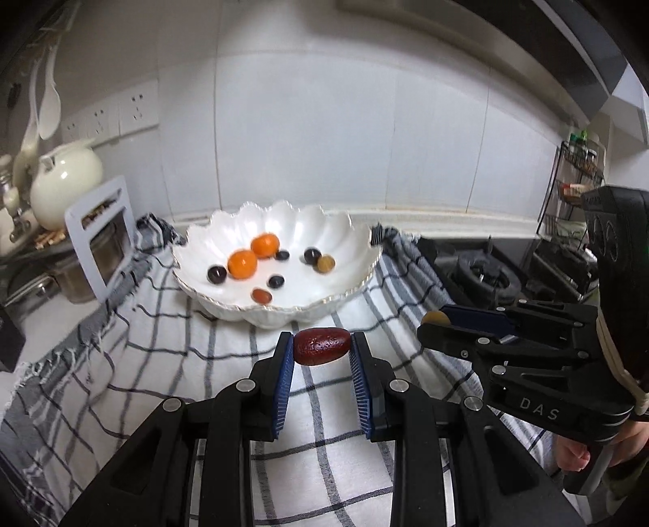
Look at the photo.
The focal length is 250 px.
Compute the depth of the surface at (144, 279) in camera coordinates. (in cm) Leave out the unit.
31.5
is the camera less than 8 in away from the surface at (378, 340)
Nope.
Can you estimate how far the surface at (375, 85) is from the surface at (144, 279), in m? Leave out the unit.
0.517
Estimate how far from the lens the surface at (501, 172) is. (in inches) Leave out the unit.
20.3
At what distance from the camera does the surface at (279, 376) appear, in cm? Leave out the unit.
8.5
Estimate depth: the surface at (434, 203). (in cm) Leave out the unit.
53.7
